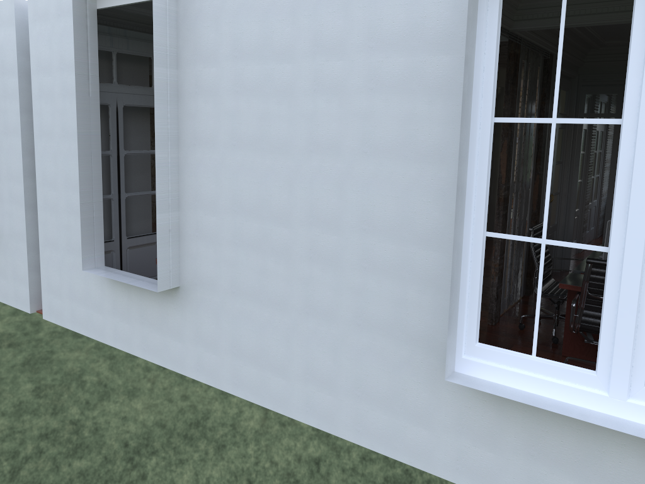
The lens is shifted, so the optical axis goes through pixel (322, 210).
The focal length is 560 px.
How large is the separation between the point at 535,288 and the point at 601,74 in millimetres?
3685

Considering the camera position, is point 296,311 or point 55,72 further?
point 55,72

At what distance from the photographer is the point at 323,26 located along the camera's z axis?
3237 millimetres

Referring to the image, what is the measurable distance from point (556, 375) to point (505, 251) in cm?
328

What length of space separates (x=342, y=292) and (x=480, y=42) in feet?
5.28

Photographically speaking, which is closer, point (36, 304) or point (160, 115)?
point (160, 115)

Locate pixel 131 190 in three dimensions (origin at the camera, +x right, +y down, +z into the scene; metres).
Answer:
(-2.09, -0.23, 6.11)

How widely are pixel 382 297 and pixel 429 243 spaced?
45 cm

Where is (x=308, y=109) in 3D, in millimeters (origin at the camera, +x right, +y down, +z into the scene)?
(-81, -610, 3356)

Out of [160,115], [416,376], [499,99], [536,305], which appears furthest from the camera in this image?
[499,99]

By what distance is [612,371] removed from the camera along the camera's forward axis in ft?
7.93

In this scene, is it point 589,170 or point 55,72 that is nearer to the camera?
point 55,72

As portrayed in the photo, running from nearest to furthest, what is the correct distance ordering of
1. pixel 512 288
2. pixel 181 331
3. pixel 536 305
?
pixel 536 305
pixel 181 331
pixel 512 288

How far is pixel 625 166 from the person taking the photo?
232 centimetres

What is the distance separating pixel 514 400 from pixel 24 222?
481 cm

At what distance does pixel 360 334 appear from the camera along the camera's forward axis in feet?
10.9

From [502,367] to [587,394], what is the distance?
1.26 feet

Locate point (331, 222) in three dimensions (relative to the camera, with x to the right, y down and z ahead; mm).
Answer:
(55, 72, 3349)

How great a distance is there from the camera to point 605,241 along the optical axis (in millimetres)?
4519

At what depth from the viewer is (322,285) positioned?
3.44m

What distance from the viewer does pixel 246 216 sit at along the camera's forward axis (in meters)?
3.74

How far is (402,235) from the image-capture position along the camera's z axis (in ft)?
10.1

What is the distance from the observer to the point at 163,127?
393cm
